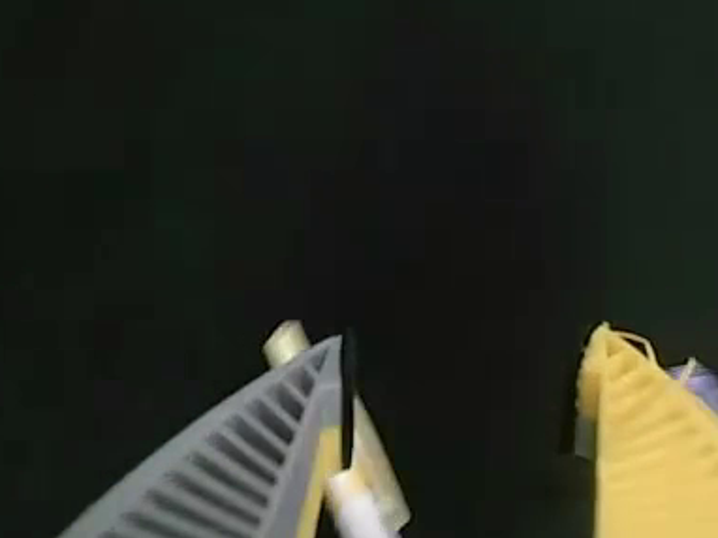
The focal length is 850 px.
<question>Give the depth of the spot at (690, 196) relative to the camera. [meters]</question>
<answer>0.264 m</answer>
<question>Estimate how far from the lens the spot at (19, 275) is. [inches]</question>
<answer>6.9 in</answer>
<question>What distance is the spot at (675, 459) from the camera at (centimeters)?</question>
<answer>10.3 cm</answer>
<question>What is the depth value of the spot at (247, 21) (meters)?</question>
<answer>0.188 m</answer>
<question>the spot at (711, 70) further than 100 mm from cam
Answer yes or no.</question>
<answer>yes</answer>
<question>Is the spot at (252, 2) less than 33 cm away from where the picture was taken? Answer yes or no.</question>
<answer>yes</answer>
